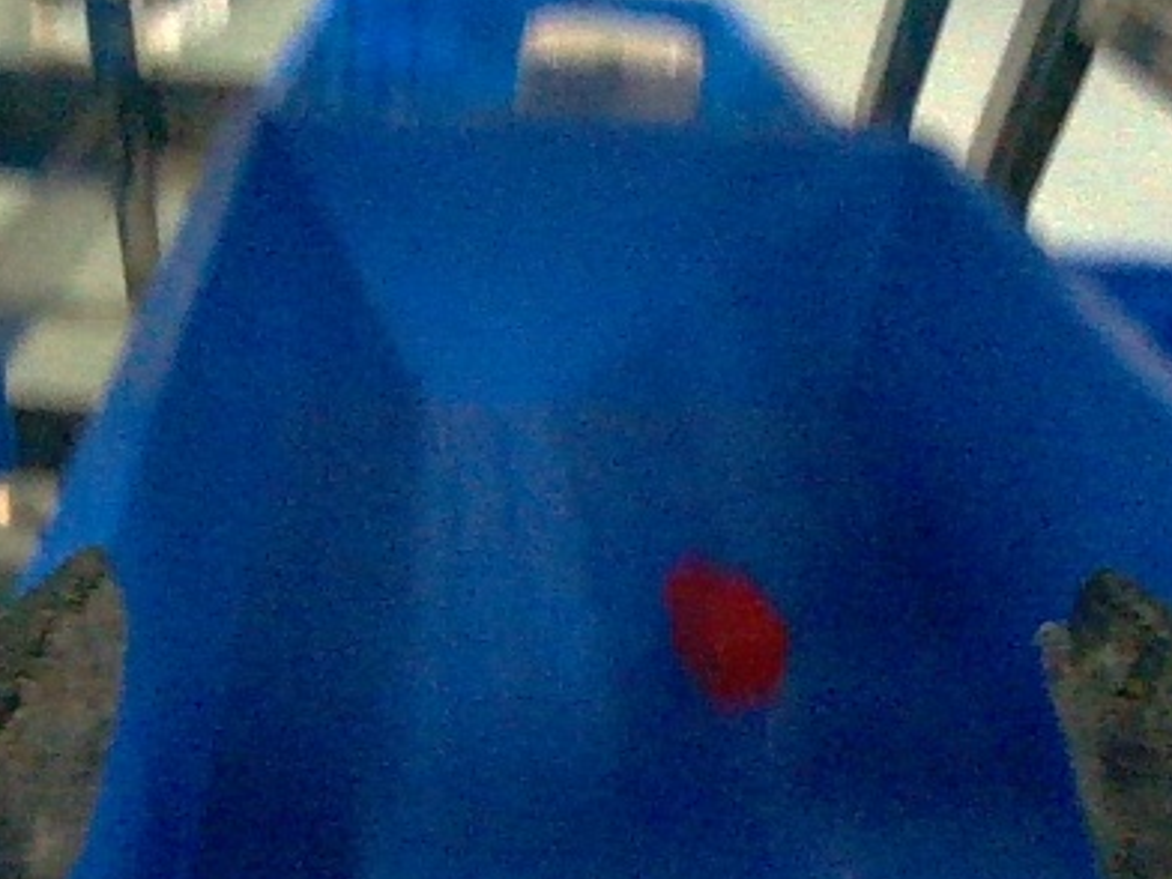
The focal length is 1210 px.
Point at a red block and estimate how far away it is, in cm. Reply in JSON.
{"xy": [722, 632], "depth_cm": 48.7}
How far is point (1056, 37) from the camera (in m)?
0.948
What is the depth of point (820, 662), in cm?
51.5
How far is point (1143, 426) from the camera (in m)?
0.413
